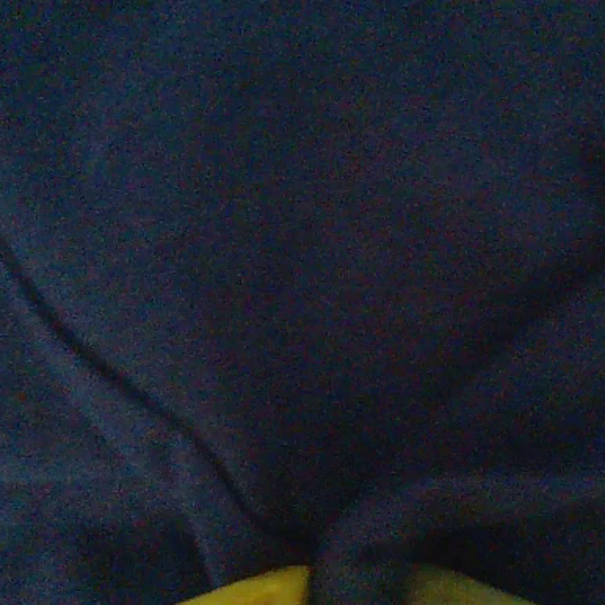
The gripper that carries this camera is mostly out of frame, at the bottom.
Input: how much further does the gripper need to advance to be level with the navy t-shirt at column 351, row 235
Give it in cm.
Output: 0.6 cm
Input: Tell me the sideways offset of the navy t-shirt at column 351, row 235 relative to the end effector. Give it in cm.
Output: 0.1 cm left
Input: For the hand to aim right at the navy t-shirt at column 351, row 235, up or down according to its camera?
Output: up
